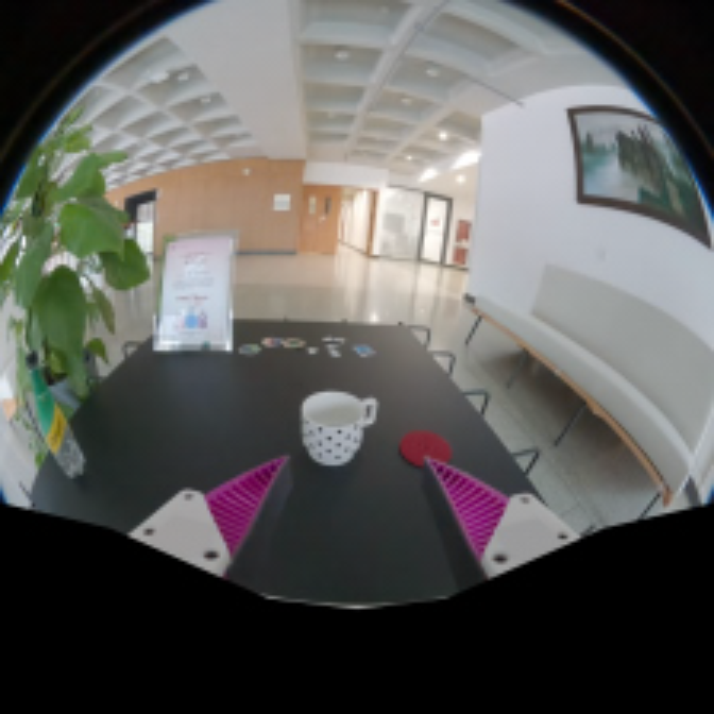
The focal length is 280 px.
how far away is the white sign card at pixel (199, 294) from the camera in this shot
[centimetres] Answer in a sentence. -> The distance between the lens and the white sign card at pixel (199, 294) is 65.6 cm.
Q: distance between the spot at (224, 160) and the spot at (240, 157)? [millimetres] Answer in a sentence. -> Between the spot at (224, 160) and the spot at (240, 157), the distance is 495 mm.
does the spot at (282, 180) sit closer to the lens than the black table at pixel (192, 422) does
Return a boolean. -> False
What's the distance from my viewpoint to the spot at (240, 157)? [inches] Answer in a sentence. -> The spot at (240, 157) has a depth from the camera of 221.5 in.
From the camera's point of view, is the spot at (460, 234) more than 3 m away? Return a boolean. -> True
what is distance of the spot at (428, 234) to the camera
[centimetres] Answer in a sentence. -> The estimated depth of the spot at (428, 234) from the camera is 762.7 cm.
